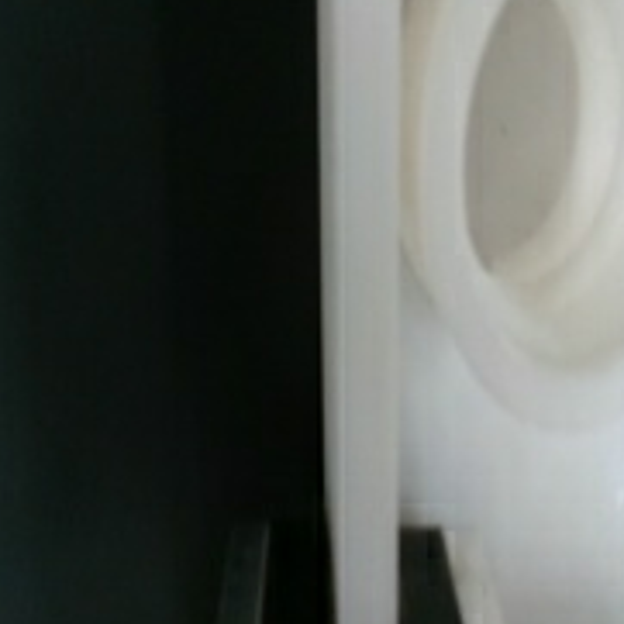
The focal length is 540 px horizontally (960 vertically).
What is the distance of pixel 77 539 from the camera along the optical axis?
9.9cm

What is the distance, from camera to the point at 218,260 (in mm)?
94

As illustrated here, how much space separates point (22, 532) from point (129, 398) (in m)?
0.023

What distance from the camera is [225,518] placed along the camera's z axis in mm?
101

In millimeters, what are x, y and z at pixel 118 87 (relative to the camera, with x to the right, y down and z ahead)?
(-31, -20, 89)

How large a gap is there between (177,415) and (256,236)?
0.023 m

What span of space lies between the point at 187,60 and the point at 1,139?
3.0 centimetres

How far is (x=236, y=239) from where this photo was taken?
0.308 feet

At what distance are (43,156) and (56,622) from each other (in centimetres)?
4.7

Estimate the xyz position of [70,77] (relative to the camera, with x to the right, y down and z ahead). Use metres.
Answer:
(-0.039, -0.021, 0.088)

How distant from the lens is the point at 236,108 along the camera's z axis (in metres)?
0.091

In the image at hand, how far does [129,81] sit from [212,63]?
13 millimetres

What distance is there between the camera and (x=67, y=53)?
0.087 meters

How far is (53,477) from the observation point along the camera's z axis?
9.7 centimetres

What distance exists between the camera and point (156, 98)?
8.9 cm

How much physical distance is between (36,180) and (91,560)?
3.9 centimetres

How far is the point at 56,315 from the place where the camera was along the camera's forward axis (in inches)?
3.65

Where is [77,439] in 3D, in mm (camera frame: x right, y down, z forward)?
(-41, 12, 96)
